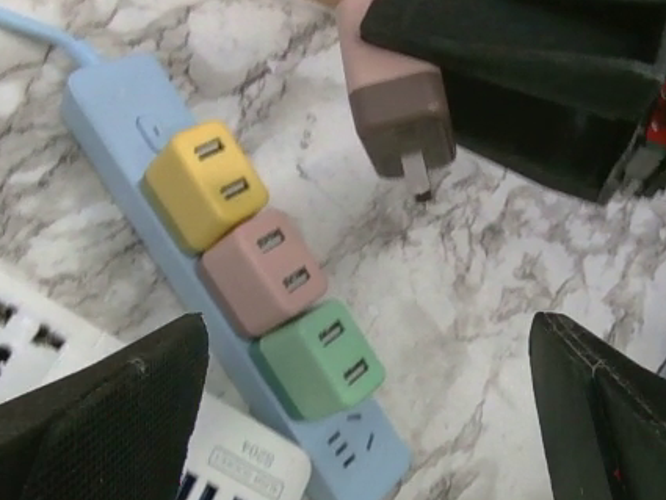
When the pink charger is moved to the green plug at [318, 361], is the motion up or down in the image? down
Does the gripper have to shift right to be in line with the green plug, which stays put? no
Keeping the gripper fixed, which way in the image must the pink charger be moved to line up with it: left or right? right
